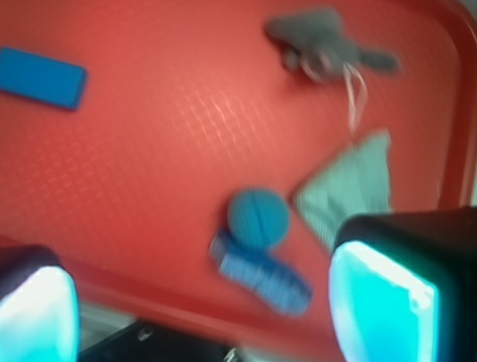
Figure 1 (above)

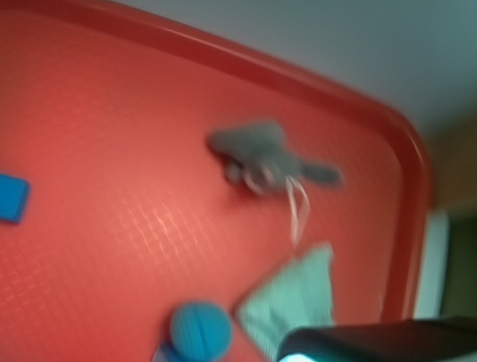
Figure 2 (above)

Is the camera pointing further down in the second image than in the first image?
No
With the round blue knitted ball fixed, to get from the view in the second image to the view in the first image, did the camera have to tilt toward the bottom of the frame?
Yes
